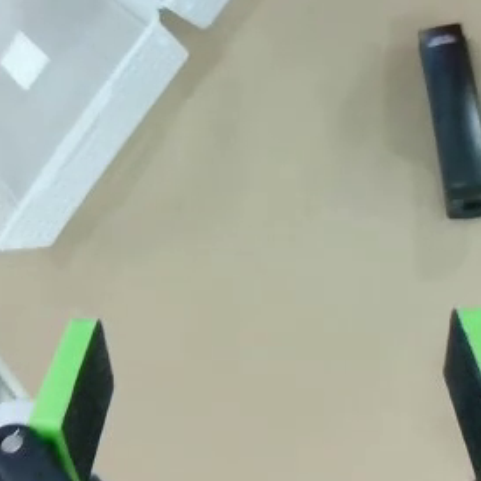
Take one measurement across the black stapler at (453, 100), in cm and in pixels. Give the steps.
Actual size: about 12.2 cm
Edges: (441, 25), (474, 218)
Size in pixels = sqrt((474 - 441)^2 + (218 - 25)^2) = 196 px
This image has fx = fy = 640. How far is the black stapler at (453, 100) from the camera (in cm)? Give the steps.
Depth = focal length * actual size / size in pixels = 640 * 12.2 / 196 = 39.8 cm
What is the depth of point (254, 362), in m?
0.42
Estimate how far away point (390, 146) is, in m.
0.42
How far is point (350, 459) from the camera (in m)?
0.38
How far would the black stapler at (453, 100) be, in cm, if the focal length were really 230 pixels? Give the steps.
Depth = focal length * actual size / size in pixels = 230 * 12.2 / 196 = 14.3 cm
